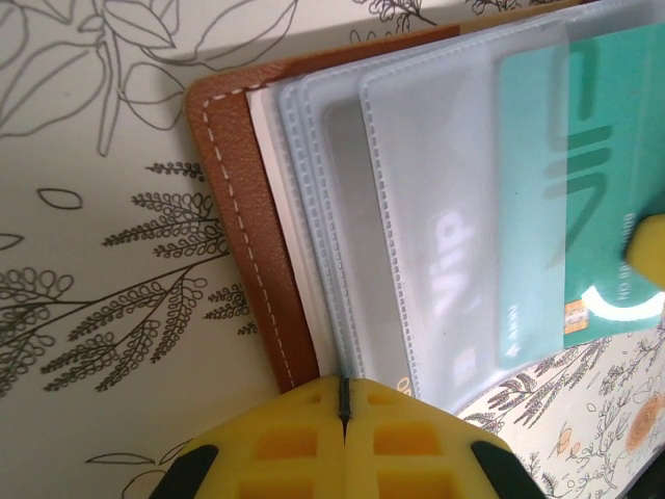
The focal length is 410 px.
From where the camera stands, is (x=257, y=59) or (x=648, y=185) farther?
(x=648, y=185)

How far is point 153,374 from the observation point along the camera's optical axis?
0.241 ft

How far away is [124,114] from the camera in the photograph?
6.0 centimetres

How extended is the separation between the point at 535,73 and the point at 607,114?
25 millimetres

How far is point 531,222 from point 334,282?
0.056 m

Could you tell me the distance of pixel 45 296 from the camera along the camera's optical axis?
61 millimetres

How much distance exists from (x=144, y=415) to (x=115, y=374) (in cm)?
1.1

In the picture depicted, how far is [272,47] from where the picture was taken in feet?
0.227

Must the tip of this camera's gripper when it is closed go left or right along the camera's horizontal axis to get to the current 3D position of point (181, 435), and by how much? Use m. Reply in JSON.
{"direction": "left", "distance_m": 0.033}

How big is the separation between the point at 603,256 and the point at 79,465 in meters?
0.134

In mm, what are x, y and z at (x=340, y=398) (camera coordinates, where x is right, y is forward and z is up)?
(1, 79, -29)

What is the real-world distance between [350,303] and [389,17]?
58mm

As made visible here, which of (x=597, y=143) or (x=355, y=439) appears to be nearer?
(x=355, y=439)

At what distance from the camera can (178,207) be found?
68 millimetres

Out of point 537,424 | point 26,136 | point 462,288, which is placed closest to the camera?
point 26,136

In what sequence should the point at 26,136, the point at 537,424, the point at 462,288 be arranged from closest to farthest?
the point at 26,136
the point at 462,288
the point at 537,424

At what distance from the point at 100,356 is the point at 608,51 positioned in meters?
0.122

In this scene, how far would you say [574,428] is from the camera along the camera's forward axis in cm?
19.1

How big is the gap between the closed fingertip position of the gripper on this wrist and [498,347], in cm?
5.0

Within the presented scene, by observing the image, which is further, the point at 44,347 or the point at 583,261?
the point at 583,261

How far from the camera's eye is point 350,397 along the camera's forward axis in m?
0.079

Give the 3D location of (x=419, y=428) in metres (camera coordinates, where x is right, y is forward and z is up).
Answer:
(0.014, 0.070, -0.031)

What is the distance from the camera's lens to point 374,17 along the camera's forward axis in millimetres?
78

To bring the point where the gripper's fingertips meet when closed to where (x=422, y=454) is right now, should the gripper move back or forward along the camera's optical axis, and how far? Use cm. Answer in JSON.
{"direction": "back", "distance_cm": 2.4}

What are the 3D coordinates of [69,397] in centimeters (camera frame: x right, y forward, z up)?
(-4.5, 6.7, -2.5)

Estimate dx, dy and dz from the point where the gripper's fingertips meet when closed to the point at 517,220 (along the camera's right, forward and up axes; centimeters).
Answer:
(4.3, 0.6, 4.2)

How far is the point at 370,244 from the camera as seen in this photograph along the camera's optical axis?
0.081 metres
